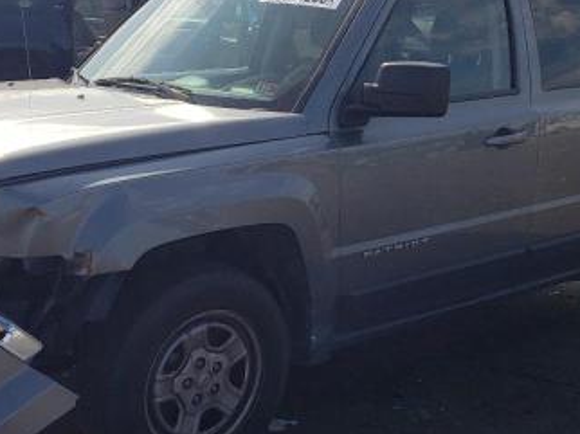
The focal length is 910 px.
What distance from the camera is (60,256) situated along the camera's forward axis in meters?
2.85

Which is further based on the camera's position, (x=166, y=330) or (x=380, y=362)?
(x=380, y=362)

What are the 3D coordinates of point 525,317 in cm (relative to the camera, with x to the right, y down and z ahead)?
(142, 61, 557)

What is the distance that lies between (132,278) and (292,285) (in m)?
0.72

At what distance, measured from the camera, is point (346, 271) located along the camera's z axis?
3.71 meters

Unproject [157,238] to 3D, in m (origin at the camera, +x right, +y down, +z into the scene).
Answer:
(-0.44, 0.07, 3.01)

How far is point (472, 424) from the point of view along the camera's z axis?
13.5 ft

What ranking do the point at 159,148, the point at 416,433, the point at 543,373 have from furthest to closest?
the point at 543,373, the point at 416,433, the point at 159,148

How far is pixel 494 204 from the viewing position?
430cm

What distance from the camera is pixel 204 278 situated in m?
3.24

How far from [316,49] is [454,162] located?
819 millimetres

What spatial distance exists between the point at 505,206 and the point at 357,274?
992 mm

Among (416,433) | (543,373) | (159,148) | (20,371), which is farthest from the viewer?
(543,373)

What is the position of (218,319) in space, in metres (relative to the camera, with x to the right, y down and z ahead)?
(-0.26, 0.38, 3.34)

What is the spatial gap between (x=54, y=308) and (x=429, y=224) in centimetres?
177

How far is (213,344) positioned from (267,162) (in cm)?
71

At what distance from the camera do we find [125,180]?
298cm

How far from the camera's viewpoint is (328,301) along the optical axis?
3696 mm

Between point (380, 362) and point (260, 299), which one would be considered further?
point (380, 362)

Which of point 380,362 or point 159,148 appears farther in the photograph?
point 380,362

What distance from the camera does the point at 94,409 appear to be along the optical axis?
306 centimetres

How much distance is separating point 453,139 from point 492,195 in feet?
1.34

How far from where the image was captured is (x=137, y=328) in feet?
10.0
